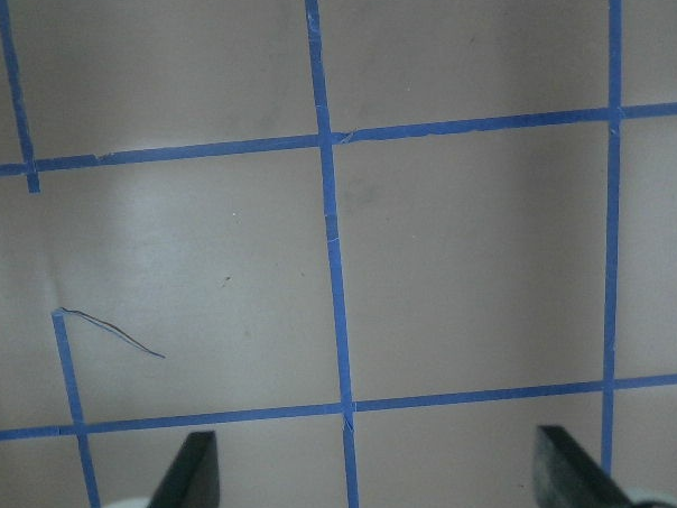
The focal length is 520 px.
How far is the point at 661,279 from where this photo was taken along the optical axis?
45.9cm

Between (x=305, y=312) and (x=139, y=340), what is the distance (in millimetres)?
150

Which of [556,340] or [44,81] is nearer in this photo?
[44,81]

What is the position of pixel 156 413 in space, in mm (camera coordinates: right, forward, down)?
(-167, 477, 146)

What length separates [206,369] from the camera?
1.538ft

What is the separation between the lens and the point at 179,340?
462 mm

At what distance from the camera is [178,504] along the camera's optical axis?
110 millimetres

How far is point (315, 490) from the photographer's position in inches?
19.51

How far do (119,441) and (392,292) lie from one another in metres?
0.289

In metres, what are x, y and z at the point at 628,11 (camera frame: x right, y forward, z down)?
(0.230, 0.413, -0.193)

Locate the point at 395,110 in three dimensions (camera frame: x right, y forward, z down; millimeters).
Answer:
(46, 426, -117)

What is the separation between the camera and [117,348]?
463 mm

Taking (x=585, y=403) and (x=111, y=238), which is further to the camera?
(x=585, y=403)

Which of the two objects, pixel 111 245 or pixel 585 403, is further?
pixel 585 403

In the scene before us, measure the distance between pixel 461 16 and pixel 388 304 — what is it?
24.3cm

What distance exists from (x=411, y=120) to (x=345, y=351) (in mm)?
208

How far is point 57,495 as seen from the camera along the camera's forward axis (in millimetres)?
492

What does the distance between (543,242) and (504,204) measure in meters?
0.048

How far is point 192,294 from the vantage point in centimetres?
45.4

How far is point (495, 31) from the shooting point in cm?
41.5

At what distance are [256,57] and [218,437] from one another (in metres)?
0.337
